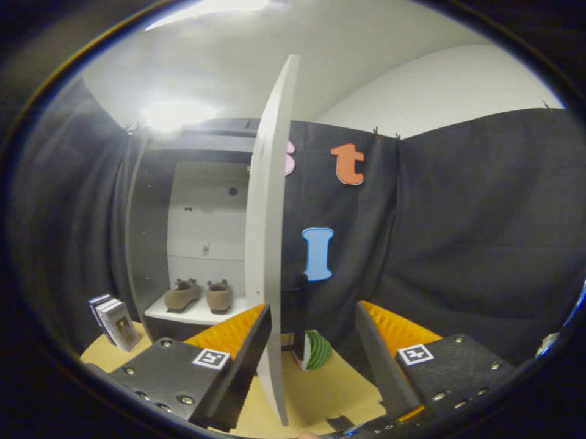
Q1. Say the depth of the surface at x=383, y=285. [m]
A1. 0.999 meters

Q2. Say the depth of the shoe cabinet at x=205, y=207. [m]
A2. 0.806 meters

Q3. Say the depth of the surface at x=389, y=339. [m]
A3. 0.082 meters

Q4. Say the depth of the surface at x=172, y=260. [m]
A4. 0.742 meters

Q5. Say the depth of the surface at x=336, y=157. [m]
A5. 1.088 meters

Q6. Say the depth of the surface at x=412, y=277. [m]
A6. 0.830 meters

